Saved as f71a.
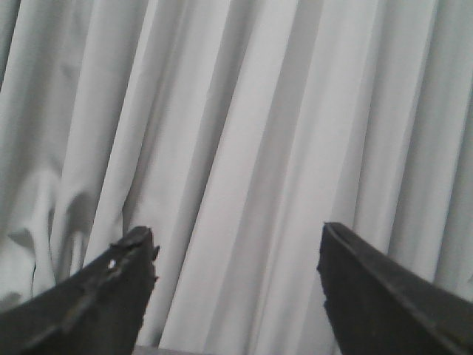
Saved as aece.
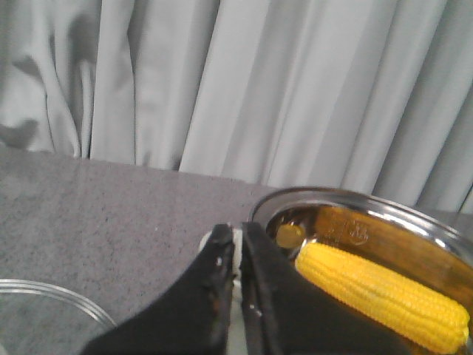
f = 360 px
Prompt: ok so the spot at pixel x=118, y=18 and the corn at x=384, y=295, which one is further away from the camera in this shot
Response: spot at pixel x=118, y=18

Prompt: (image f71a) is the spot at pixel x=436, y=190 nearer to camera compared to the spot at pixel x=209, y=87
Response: No

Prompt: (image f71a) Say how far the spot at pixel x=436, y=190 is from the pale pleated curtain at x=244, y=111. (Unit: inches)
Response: 17.2

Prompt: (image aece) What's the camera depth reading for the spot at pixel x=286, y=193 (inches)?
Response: 15.0

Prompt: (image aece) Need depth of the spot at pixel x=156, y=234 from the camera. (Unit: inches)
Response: 19.6

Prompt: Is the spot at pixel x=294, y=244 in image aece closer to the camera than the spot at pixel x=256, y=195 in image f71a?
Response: Yes

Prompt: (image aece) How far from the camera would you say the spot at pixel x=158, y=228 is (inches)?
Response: 20.2

